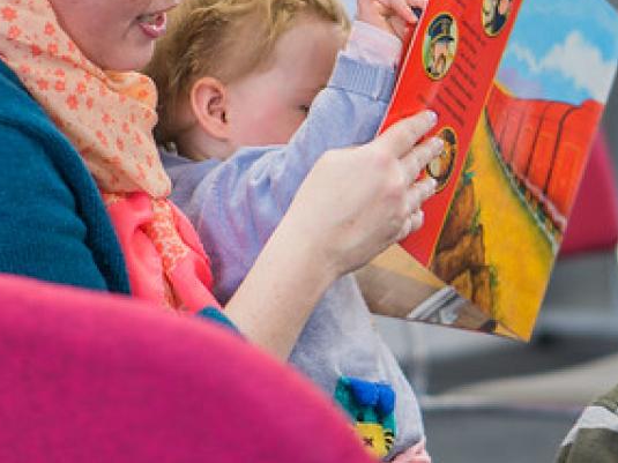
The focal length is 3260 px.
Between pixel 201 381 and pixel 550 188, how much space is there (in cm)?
163

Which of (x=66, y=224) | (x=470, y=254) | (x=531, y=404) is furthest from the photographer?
(x=531, y=404)

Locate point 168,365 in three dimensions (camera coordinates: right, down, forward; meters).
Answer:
(-0.06, 0.06, 1.47)

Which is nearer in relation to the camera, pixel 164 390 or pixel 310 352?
pixel 164 390

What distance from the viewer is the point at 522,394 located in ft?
15.1

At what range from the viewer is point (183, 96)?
3.26 m

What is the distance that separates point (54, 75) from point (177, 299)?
0.25m

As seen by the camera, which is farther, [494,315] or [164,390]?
[494,315]

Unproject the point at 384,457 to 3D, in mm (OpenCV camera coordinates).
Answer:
(67, 201, 2900)

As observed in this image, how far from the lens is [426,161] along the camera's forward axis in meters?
2.66

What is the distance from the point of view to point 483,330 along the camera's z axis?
3004 mm

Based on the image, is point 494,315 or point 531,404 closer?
point 494,315

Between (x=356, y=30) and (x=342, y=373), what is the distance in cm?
32

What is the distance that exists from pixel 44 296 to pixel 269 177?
1.33m

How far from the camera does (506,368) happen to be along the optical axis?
8335 millimetres

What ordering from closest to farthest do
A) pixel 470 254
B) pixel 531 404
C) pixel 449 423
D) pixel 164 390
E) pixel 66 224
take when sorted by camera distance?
pixel 164 390
pixel 66 224
pixel 470 254
pixel 531 404
pixel 449 423

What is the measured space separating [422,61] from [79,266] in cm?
41

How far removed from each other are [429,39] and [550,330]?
6398mm

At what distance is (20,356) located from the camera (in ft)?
5.18

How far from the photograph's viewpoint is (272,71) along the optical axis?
10.5 feet

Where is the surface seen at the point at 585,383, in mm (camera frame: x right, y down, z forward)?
(394, 217, 4648)

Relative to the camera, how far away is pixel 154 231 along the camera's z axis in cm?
272

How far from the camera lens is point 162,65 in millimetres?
3307
